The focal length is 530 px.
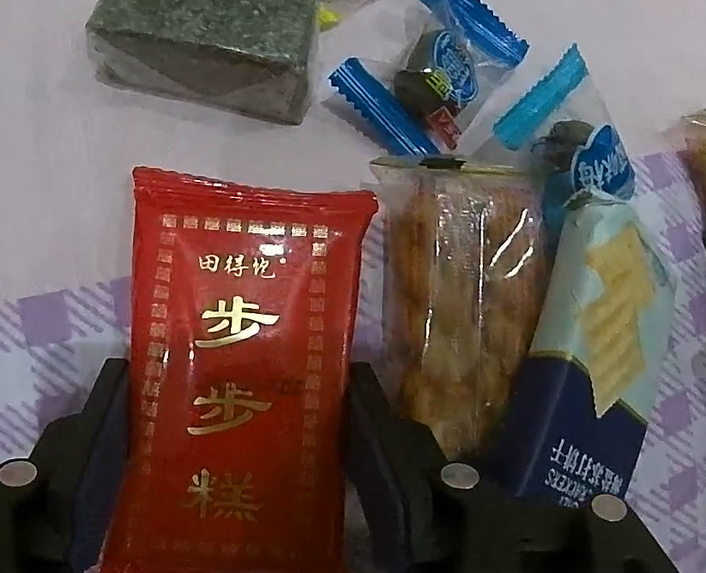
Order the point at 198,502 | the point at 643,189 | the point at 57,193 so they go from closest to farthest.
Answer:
1. the point at 198,502
2. the point at 57,193
3. the point at 643,189

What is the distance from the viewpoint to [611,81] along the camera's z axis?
0.561 ft

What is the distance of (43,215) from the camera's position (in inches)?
4.71

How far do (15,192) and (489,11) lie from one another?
15.1 centimetres

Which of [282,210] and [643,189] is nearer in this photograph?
[282,210]

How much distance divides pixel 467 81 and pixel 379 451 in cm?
10.1

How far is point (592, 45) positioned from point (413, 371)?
0.145 metres

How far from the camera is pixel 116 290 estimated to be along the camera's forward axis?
0.395 ft

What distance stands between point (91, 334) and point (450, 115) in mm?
111

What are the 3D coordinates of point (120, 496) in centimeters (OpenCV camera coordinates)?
(-4.5, 4.4, 9.5)

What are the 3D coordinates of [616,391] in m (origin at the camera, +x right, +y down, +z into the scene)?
(0.066, 0.026, 0.118)

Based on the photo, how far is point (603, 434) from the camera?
0.114m

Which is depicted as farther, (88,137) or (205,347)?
(88,137)

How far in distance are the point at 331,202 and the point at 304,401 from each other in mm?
43

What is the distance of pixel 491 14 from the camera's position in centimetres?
14.7

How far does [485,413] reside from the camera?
117 millimetres

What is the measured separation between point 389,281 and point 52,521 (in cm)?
9.4

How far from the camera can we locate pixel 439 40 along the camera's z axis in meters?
0.131

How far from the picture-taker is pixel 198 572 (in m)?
0.095

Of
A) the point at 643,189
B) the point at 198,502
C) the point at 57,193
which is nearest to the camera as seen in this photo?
the point at 198,502

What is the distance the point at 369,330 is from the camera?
0.132 meters

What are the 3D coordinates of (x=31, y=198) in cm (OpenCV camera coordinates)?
(-8.4, -2.2, 12.0)

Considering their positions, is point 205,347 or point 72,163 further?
point 72,163
